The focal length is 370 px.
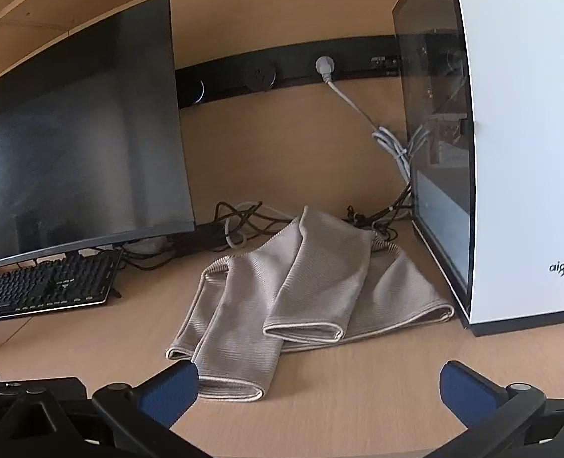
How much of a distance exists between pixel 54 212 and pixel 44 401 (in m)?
0.70

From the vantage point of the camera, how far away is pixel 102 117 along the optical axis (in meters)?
0.58

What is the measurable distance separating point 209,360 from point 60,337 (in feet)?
1.05

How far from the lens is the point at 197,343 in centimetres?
42.0

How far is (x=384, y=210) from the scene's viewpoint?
0.72m

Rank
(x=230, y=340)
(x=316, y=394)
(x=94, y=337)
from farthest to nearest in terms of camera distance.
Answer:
1. (x=94, y=337)
2. (x=230, y=340)
3. (x=316, y=394)

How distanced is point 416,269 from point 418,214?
18.5 centimetres

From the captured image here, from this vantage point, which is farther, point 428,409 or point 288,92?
point 288,92

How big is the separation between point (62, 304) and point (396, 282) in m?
0.57

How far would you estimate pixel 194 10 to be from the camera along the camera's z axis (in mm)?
665

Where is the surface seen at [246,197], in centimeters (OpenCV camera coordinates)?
(-7.5, -6.6, 78.1)

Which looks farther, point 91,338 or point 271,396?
point 91,338

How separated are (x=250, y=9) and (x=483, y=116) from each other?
56.3cm

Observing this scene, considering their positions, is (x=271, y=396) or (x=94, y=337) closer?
(x=271, y=396)

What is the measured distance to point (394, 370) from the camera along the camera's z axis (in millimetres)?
332

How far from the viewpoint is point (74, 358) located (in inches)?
17.47

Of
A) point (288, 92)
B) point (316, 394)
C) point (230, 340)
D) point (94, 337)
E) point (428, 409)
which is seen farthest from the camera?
point (288, 92)

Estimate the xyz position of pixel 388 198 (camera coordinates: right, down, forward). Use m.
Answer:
(0.218, -0.067, 0.746)

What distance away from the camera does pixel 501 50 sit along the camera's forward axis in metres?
0.26

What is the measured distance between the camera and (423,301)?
408 mm

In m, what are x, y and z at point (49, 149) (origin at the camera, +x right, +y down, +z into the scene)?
(-0.455, -0.169, 0.610)

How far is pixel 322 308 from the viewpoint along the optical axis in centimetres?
42.3

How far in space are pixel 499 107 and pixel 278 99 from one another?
0.50m
